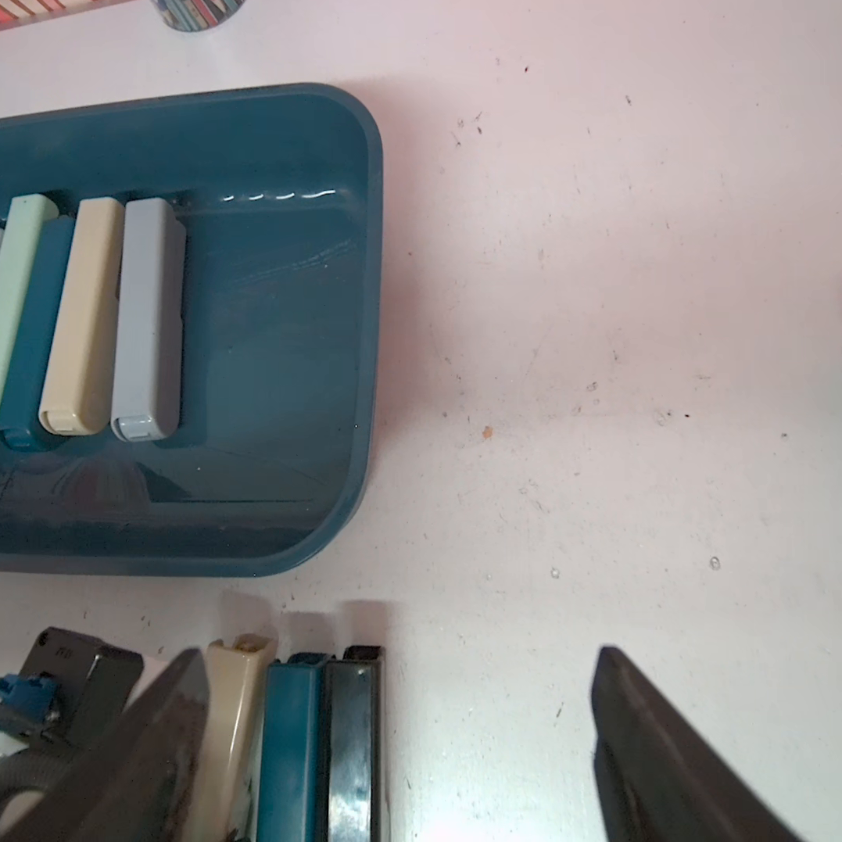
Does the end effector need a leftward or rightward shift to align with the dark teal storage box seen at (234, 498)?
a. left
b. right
a.
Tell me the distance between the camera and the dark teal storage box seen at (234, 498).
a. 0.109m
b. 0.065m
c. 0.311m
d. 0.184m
c.
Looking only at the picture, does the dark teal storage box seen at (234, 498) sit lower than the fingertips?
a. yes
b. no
b.
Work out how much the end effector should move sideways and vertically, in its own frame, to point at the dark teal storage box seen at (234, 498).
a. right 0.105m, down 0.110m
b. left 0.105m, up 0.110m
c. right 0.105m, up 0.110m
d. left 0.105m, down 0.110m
d.
